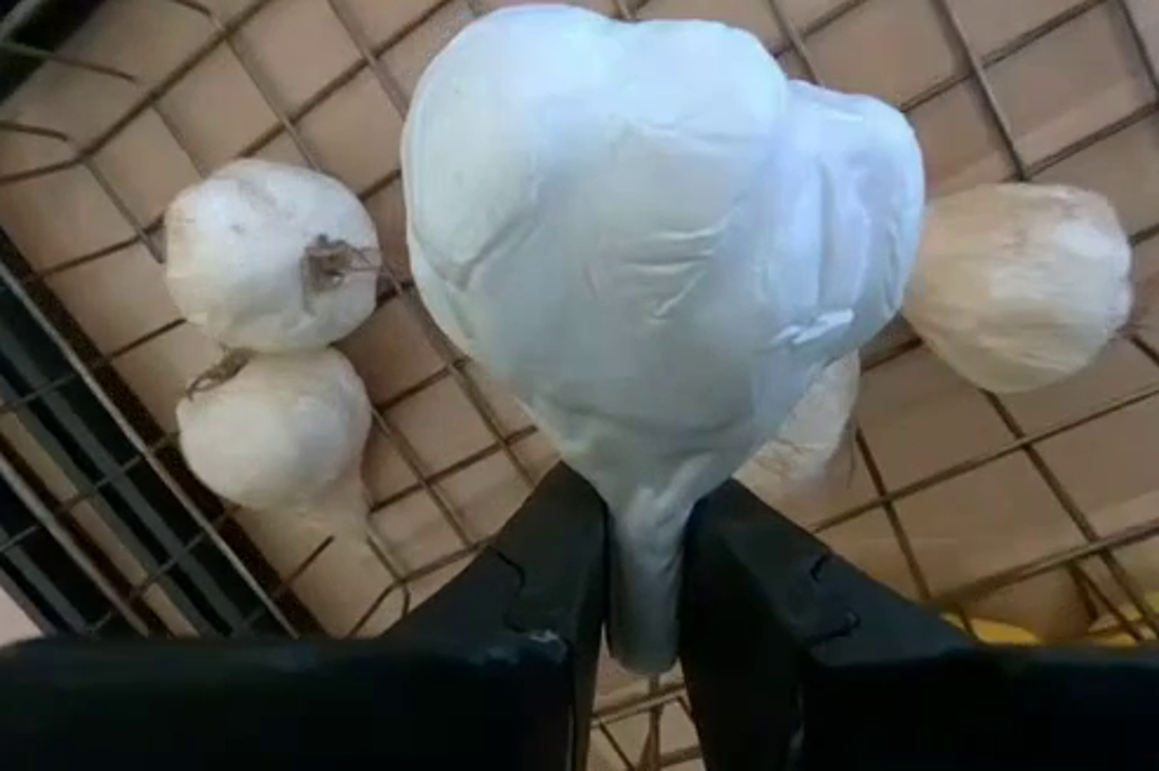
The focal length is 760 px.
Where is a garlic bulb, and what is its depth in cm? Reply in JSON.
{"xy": [633, 257], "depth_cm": 7.5}
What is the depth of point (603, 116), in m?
0.074
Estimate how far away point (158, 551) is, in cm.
24.0
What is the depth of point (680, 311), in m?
0.076
